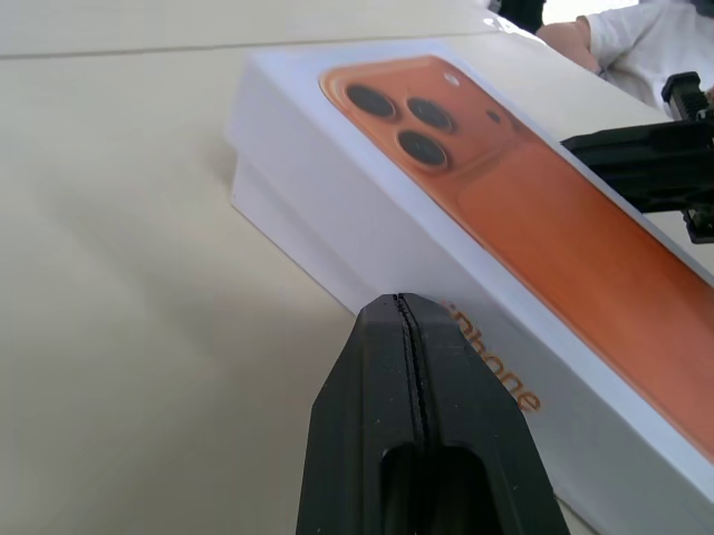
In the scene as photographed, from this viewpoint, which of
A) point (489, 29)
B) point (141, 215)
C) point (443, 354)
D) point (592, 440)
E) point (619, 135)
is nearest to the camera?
point (443, 354)

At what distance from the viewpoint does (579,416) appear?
89 millimetres

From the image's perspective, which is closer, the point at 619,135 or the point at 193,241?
the point at 193,241

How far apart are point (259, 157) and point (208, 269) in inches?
1.26

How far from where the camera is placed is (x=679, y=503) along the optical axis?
8.5 centimetres

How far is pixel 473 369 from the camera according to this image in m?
0.069

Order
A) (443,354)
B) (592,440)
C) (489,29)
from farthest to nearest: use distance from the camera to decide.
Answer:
(489,29) → (592,440) → (443,354)

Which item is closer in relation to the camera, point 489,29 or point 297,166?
point 297,166

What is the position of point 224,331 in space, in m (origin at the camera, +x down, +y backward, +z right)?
(0.015, -0.105, -0.031)

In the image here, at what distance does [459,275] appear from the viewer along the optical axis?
0.293ft

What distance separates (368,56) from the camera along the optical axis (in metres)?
0.129

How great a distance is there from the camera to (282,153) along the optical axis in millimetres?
106

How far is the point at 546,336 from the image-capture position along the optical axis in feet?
0.285

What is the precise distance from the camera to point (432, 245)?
9.0 cm

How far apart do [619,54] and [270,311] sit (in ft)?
3.492

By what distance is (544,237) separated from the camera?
0.363ft

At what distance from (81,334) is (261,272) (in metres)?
0.045

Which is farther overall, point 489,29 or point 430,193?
point 489,29

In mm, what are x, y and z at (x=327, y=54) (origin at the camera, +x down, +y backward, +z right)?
(-58, -118, -8)

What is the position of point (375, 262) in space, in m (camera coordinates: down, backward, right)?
(-0.002, -0.102, 0.004)

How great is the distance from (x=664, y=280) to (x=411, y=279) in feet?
0.277

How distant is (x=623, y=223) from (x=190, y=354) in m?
0.133

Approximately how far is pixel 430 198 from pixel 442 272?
17 millimetres
